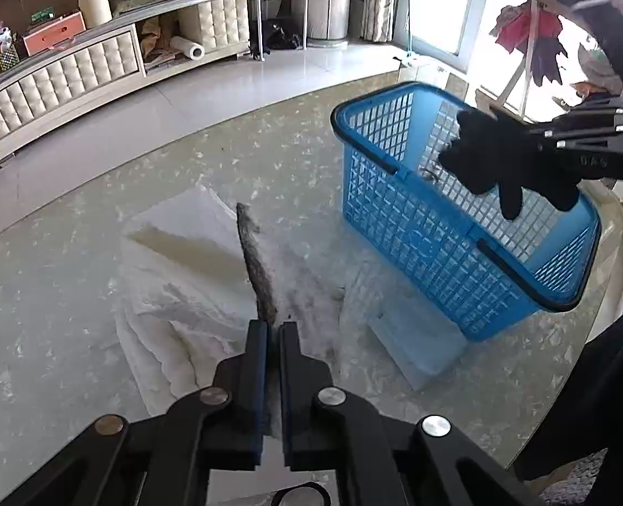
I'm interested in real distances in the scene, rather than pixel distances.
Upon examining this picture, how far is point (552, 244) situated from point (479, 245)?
0.181 metres

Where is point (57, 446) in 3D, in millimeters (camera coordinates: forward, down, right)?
(206, 186, -227)

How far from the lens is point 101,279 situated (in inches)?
12.39

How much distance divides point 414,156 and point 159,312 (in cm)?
34.2

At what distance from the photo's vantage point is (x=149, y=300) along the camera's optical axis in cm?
19.9

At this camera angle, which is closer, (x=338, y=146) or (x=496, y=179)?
(x=496, y=179)

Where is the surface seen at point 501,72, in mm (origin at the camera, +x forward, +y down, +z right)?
(1498, -1002, 1127)

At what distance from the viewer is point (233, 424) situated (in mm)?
72

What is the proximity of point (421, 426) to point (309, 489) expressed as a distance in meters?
0.216

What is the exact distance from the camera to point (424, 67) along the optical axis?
695mm

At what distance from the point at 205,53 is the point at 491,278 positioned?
1.673 metres

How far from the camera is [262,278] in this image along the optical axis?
0.135m

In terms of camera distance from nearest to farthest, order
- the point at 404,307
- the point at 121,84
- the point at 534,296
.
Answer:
the point at 534,296
the point at 404,307
the point at 121,84

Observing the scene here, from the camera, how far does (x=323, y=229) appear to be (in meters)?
0.377

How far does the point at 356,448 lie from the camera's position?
0.208 ft

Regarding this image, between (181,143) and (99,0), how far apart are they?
1121mm

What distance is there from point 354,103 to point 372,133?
0.149 ft

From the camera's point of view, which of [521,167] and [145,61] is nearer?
[521,167]

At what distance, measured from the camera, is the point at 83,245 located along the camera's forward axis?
1.106ft

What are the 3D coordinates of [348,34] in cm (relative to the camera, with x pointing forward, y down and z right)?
(184.2, -139.8, 28.1)

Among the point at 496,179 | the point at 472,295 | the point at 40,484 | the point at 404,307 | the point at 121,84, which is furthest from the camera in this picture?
the point at 121,84

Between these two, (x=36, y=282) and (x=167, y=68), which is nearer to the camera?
(x=36, y=282)

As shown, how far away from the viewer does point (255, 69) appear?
1495mm
